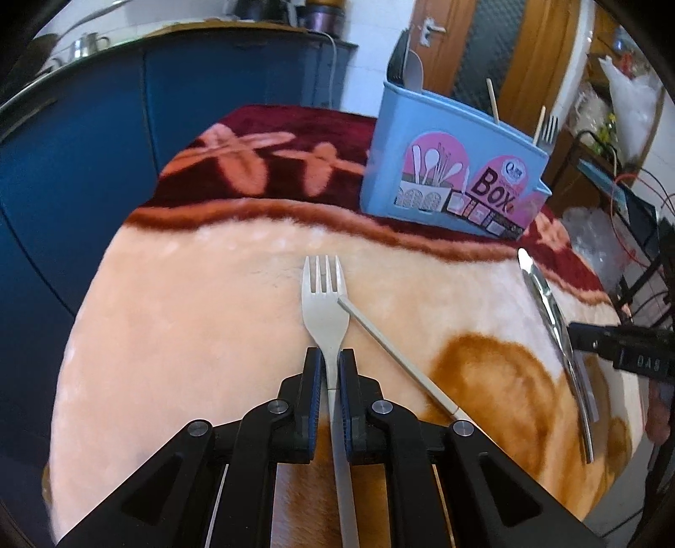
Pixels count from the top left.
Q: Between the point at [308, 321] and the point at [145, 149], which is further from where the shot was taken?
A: the point at [145, 149]
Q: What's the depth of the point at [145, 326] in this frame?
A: ~0.118 m
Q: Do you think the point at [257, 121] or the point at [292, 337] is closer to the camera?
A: the point at [292, 337]
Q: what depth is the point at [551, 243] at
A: ~0.247 m
